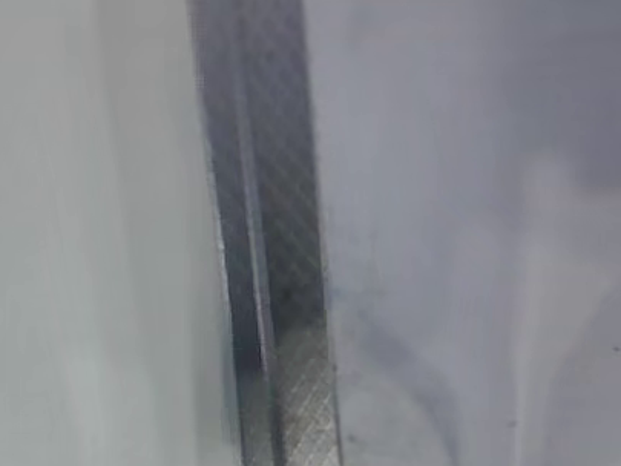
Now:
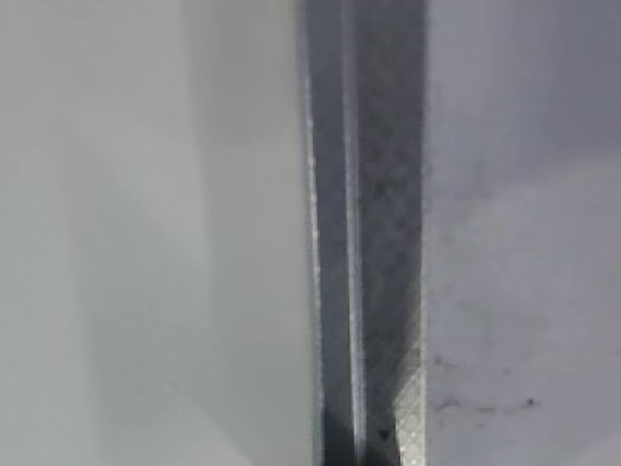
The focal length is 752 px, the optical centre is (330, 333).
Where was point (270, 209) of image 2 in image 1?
[200, 312]
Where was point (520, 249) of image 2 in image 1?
[415, 339]
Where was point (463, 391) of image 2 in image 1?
[376, 465]
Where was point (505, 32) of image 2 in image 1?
[386, 165]
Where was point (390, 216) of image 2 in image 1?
[300, 316]
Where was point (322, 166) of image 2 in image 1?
[240, 276]
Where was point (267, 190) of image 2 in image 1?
[196, 297]
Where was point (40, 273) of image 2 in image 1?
[1, 374]
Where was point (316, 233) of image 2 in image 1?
[238, 332]
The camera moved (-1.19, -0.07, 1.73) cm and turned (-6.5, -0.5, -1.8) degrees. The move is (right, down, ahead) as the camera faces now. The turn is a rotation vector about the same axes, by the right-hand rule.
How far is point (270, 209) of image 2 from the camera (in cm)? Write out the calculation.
Same point in image 1: (200, 312)
Lens distortion: small
Corrected for the turn = (200, 312) rotated by (6.5, 0.5, 1.8) degrees = (208, 222)
Parallax in x = 208 - 270 = -62 px
Pixels from centre = 208 - 330 = -122 px
Depth = (focal length × move right - pixels from centre × move ahead) / parallax = (752 × (-1.19) - (-122) × 1.73) / (-62) = (-894.88 - (-211.06)) / (-62) = -683.82 / (-62) = 11.0 cm
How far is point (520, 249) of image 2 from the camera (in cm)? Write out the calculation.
Same point in image 1: (415, 339)
Lens distortion: small
Corrected for the turn = (415, 339) rotated by (6.5, 0.5, 1.8) degrees = (423, 256)
Parallax in x = 423 - 520 = -97 px
Pixels from centre = 423 - 330 = 93 px
Depth = (focal length × move right - pixels from centre × move ahead) / parallax = (752 × (-1.19) - 93 × 1.73) / (-97) = (-894.88 - 160.89) / (-97) = -1055.77 / (-97) = 10.9 cm
